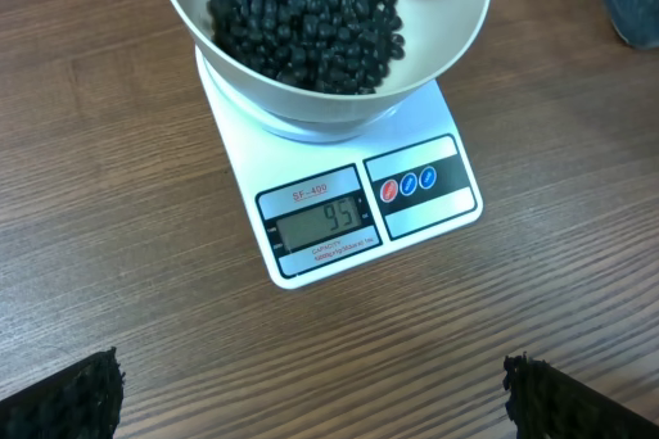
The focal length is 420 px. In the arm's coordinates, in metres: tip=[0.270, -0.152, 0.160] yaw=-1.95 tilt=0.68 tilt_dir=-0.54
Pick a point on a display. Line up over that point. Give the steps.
Display: pixel (321, 220)
Spot straight below the gripper: (286, 342)
Error right in the picture ≈ 0.019 m
Error up in the picture ≈ 0.076 m
Picture right, in the arm's axes = (cos(yaw), sin(yaw)) = (cos(-1.95), sin(-1.95)) = (-0.370, -0.929)
Picture up, in the arm's axes = (-sin(yaw), cos(yaw)) = (0.929, -0.370)
Move = error right × picture right + error up × picture up = 0.019 × (-0.370, -0.929) + 0.076 × (0.929, -0.370) = (0.064, -0.046) m
Target = tip + move = (0.270, -0.152) + (0.064, -0.046) = (0.334, -0.198) m
Distance to move = √(0.064² + (-0.046)²) = 0.079 m
Lined up to begin with (within 0.02 m)? 0.079 ≥ 0.02, so no
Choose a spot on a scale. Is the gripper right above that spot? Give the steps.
Scale: pixel (427, 209)
Spot straight below the gripper: (286, 342)
Error right in the picture ≈ 0.089 m
Error up in the picture ≈ 0.086 m
Picture right, in the arm's axes = (cos(yaw), sin(yaw)) = (cos(-1.95), sin(-1.95)) = (-0.370, -0.929)
Picture up, in the arm's axes = (-sin(yaw), cos(yaw)) = (0.929, -0.370)
Move = error right × picture right + error up × picture up = 0.089 × (-0.370, -0.929) + 0.086 × (0.929, -0.370) = (0.047, -0.115) m
Target = tip + move = (0.270, -0.152) + (0.047, -0.115) = (0.317, -0.267) m
Distance to move = √(0.047² + (-0.115)²) = 0.124 m
Lined up (within 0.02 m)? 0.124 ≥ 0.02, so no
